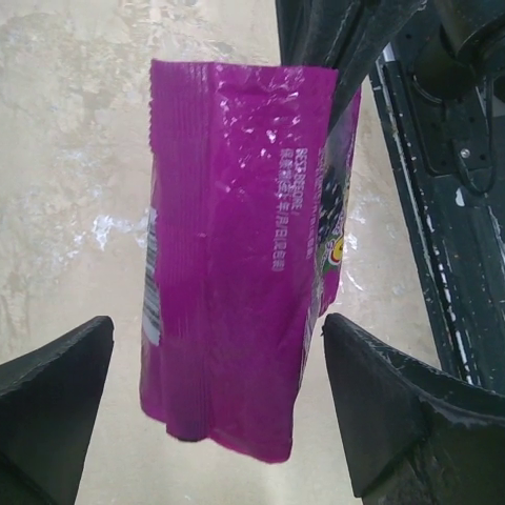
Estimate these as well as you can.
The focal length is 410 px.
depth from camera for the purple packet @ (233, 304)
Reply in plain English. In this image, the depth of the purple packet @ (233, 304) is roughly 11.6 centimeters.
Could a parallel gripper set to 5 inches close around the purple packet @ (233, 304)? yes
